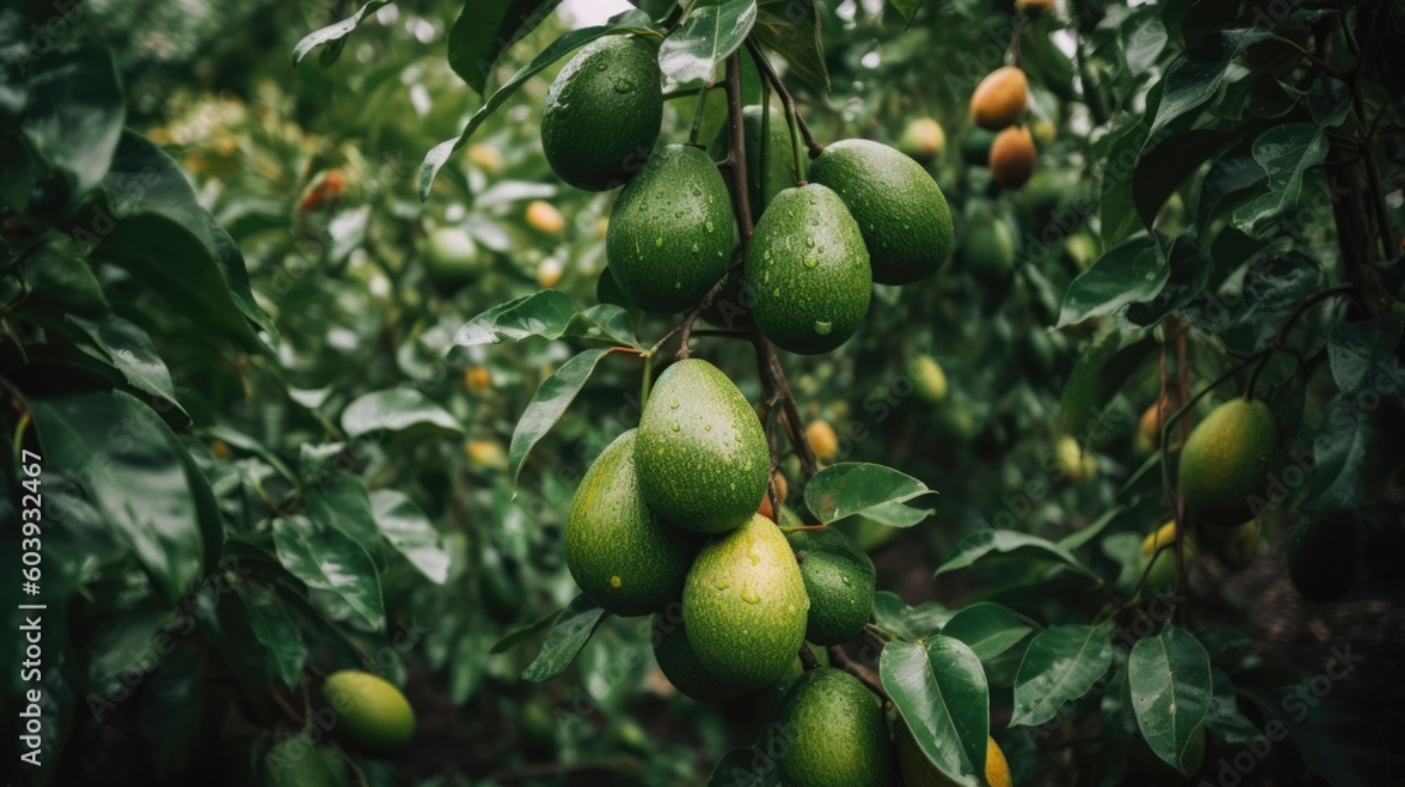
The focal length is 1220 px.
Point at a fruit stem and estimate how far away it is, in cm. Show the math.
Location: (784, 96)
Edge pixels: (748, 35), (818, 156)
Apparent size = √((818 - 748)² + (156 - 35)²) = 140 px
Physical size ≈ 8.4 cm
Distance = focal length · physical size / apparent size = 1220 · 8.4 / 140 = 73.2 cm
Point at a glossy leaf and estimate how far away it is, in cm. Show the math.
Location: (1169, 690)
Edge pixels: (1169, 626), (1169, 765)
Apparent size = 765 - 626 = 139 px
Physical size ≈ 8.7 cm
Distance = focal length · physical size / apparent size = 1220 · 8.7 / 139 = 76.4 cm
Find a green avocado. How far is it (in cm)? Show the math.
Location: (623, 538)
Edge pixels: (600, 454), (647, 613)
Apparent size = √((647 - 600)² + (613 - 454)²) = 166 px
Physical size ≈ 9.1 cm
Distance = focal length · physical size / apparent size = 1220 · 9.1 / 166 = 66.9 cm
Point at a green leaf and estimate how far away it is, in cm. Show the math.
Location: (526, 73)
Edge pixels: (419, 180), (635, 9)
Apparent size = √((635 - 419)² + (180 - 9)²) = 275 px
Physical size ≈ 16.1 cm
Distance = focal length · physical size / apparent size = 1220 · 16.1 / 275 = 71.4 cm
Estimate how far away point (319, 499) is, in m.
0.965
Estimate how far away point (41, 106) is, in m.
0.567
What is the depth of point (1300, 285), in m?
0.849
